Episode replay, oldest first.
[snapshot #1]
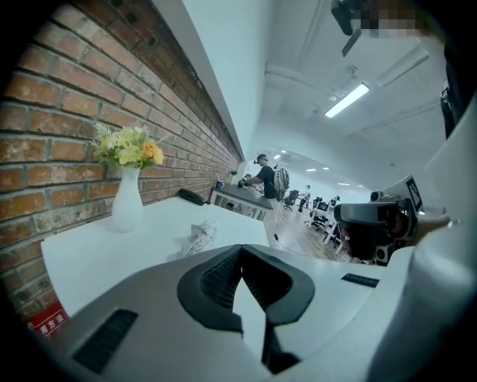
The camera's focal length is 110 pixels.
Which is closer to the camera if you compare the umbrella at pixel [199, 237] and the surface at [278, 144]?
That would be the umbrella at pixel [199, 237].

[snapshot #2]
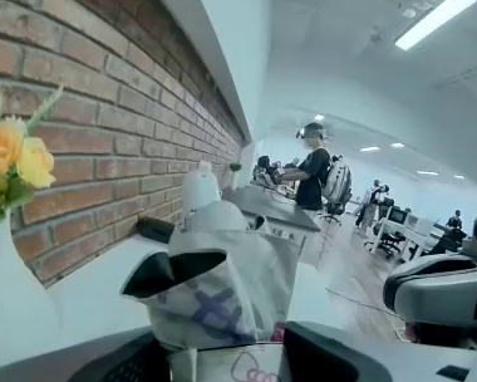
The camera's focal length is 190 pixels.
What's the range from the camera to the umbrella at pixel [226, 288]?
About 0.05 m.

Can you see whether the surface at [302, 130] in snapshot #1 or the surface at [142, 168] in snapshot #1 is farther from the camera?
The more distant is the surface at [302, 130] in snapshot #1.

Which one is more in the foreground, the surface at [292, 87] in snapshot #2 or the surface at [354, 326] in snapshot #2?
The surface at [354, 326] in snapshot #2 sits closer.

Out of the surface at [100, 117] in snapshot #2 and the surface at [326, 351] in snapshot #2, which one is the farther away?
The surface at [100, 117] in snapshot #2, by depth.

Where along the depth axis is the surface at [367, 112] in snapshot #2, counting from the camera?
About 2.65 m from the camera.

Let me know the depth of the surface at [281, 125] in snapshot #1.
2.80 m or so.

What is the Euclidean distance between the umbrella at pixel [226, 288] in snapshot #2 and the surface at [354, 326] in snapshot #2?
Approximately 1.99 m.

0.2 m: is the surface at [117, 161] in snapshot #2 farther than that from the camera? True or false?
True.

